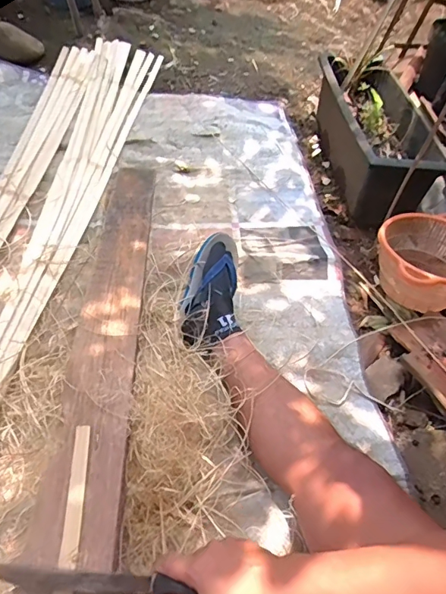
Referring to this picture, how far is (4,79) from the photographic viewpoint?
1395 millimetres

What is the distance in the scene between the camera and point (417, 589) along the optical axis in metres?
0.384

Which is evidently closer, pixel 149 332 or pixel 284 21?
pixel 149 332

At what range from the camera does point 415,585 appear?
0.385 metres

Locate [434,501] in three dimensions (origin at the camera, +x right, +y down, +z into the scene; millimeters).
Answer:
(339, 329, 710)

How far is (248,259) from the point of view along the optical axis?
106.2cm

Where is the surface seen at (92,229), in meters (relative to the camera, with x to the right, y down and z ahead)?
(-0.325, -0.169, 1.138)

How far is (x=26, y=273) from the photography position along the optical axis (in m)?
0.962

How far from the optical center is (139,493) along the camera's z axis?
620 millimetres

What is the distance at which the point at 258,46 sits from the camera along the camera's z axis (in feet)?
6.193

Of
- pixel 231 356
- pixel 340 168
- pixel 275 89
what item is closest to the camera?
pixel 231 356

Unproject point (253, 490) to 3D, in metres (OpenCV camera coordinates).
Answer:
(0.048, 0.303, 0.697)

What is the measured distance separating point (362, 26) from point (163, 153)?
4.856 feet

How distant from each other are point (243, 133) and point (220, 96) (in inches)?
9.30

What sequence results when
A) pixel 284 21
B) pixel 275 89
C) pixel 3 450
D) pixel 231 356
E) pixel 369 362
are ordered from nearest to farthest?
pixel 3 450
pixel 231 356
pixel 369 362
pixel 275 89
pixel 284 21

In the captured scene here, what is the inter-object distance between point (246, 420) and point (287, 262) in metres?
0.466

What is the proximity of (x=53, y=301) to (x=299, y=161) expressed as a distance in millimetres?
832

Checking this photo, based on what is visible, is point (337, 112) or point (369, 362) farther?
point (337, 112)

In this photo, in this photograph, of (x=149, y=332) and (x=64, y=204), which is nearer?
(x=149, y=332)

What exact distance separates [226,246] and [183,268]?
0.110 metres

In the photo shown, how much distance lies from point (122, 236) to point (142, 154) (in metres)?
0.434

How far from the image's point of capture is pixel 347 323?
99.6 cm

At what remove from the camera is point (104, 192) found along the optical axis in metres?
1.191
